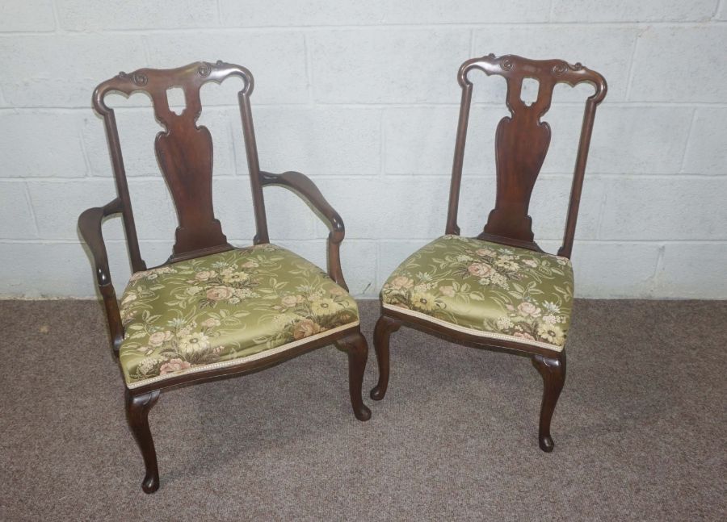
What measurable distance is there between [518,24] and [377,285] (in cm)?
112

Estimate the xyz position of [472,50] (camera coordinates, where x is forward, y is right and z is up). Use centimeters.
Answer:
(186, 37, 72)

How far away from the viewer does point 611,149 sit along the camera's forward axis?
2018mm

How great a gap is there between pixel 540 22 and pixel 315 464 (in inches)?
62.5

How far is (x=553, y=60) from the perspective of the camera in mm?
1663

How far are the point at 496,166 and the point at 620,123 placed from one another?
0.53 m

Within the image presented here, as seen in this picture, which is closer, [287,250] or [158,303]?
[158,303]

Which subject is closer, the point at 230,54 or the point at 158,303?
the point at 158,303

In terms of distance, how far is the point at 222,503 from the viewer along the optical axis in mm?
1461

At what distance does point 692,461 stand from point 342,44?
1689 millimetres

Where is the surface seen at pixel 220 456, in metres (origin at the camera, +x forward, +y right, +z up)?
(1.61, -0.42, -0.58)

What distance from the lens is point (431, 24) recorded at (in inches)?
72.0

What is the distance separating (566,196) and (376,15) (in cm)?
98

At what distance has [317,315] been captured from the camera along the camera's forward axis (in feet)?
4.81

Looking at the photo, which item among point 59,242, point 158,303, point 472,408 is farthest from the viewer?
point 59,242

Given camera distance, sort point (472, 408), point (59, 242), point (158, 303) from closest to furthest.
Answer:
point (158, 303)
point (472, 408)
point (59, 242)

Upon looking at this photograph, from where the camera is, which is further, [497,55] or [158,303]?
[497,55]

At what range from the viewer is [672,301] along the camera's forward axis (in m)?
2.31

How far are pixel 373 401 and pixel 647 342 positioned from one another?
1.08 meters

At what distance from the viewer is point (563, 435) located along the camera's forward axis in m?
1.66

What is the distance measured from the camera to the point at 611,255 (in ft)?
7.32

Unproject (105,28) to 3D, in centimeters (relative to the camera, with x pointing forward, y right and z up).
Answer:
(183, -87, 78)

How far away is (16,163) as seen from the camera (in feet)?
6.81
